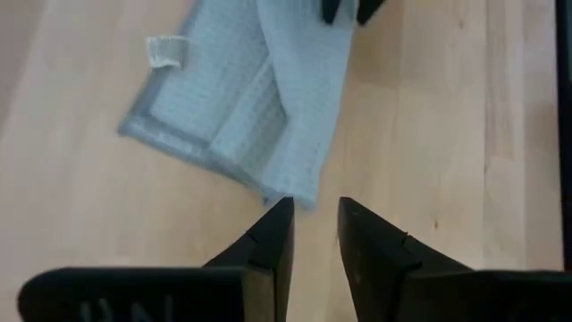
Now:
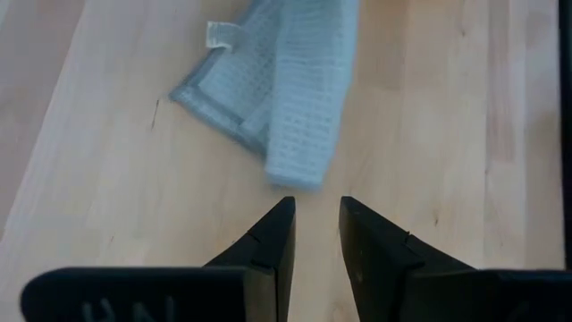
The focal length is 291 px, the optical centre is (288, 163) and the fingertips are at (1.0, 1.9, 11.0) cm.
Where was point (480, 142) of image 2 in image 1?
[478, 139]
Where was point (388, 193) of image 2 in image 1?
[385, 197]
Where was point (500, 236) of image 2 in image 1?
[499, 237]
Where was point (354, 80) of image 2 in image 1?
[347, 84]
